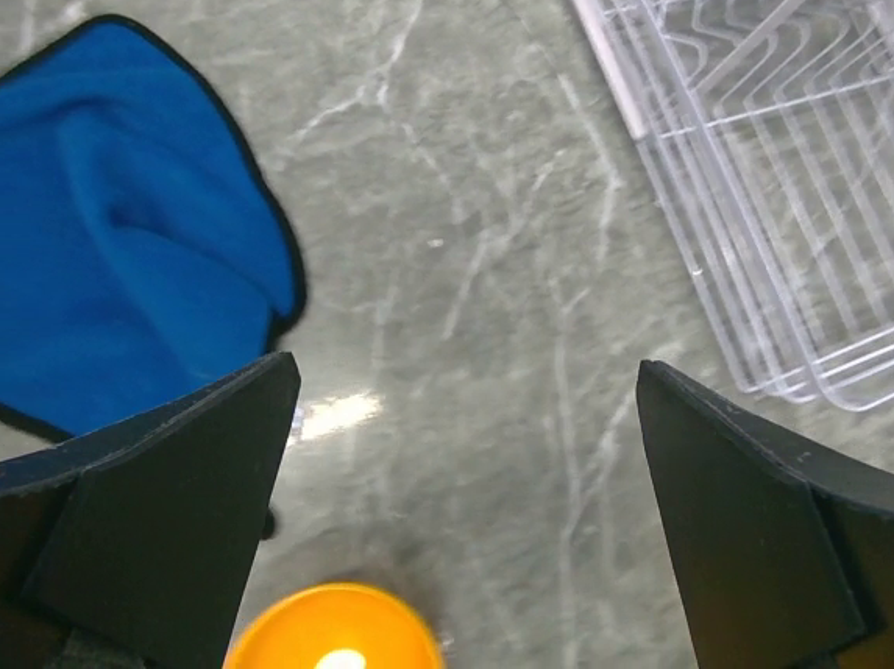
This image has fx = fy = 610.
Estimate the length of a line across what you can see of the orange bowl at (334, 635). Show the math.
Actual span: about 8.8 cm
Opposite edges: (248, 625), (428, 625)
Span in the image = 428 - 248 = 180 px
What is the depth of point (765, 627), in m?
0.081
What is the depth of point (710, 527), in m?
0.099
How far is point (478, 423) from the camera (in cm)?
39.9
